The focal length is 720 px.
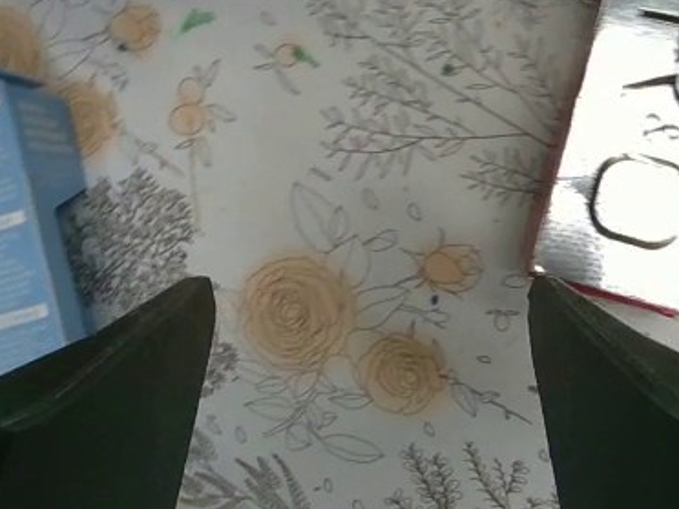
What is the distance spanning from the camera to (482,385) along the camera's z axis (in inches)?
9.26

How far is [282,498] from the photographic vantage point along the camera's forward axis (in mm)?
253

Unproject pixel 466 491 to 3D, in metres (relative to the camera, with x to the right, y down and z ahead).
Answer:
(0.042, 0.077, 0.239)

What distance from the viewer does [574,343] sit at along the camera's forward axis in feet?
0.374

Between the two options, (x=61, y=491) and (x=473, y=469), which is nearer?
(x=61, y=491)

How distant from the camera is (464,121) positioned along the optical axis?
0.757 ft

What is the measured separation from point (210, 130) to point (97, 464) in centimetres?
17.1

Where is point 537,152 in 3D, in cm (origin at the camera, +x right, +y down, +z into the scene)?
(6.4, -3.3, 22.6)

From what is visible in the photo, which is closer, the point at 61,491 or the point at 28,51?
the point at 61,491

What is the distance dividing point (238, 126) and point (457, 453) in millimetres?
132

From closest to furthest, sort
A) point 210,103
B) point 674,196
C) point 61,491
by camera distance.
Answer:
point 61,491, point 674,196, point 210,103

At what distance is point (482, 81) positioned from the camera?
0.228 m

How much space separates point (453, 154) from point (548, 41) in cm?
4.7

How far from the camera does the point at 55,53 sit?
26.2 centimetres

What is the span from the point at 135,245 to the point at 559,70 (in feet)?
0.516

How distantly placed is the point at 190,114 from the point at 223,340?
0.262 ft

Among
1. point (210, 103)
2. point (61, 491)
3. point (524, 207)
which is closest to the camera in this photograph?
point (61, 491)

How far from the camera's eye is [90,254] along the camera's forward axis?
0.264 m

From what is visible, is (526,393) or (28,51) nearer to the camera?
(526,393)

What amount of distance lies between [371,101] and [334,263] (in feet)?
0.183

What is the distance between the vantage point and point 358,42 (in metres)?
0.237

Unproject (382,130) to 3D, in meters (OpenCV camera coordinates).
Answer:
(0.014, -0.041, 0.237)

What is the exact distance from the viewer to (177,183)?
10.01 inches
